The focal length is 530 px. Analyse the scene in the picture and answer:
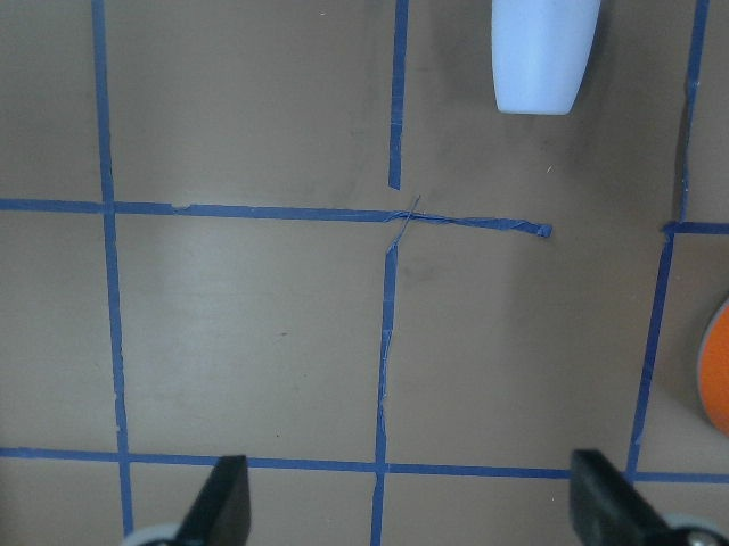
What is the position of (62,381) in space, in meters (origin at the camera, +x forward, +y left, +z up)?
(0.485, 0.279, -0.098)

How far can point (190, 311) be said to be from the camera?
0.470 m

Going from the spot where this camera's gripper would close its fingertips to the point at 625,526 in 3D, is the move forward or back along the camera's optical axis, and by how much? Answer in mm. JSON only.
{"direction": "back", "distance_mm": 46}

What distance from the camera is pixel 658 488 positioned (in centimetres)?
50.0

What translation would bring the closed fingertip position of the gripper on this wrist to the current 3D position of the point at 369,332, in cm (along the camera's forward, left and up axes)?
(31.2, 0.9, 0.6)

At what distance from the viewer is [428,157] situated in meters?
0.441

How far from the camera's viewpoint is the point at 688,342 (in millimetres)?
471

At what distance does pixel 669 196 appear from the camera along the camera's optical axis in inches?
17.53

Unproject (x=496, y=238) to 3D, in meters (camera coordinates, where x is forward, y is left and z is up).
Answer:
(0.454, -0.112, 0.031)

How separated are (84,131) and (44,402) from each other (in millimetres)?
251

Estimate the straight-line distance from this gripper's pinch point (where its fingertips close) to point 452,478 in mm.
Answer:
372

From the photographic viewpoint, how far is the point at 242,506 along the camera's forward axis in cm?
13.9

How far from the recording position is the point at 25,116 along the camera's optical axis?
438mm

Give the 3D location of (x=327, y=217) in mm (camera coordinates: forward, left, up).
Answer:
(452, 33, 49)

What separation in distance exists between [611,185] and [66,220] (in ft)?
1.526

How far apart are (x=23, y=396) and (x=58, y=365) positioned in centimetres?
4.8

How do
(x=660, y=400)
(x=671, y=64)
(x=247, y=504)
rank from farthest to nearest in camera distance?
(x=660, y=400)
(x=671, y=64)
(x=247, y=504)

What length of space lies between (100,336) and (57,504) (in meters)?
0.182

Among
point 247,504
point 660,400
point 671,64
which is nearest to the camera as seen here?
point 247,504

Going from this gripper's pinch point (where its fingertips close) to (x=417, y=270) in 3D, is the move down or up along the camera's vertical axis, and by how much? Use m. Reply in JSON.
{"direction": "up", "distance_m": 0.062}

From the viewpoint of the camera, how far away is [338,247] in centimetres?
45.7

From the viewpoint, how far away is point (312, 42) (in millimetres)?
424

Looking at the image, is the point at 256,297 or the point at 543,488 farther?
the point at 543,488

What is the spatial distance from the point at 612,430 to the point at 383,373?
0.720ft

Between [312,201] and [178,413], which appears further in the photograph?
[178,413]

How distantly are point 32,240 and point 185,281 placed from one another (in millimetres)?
136
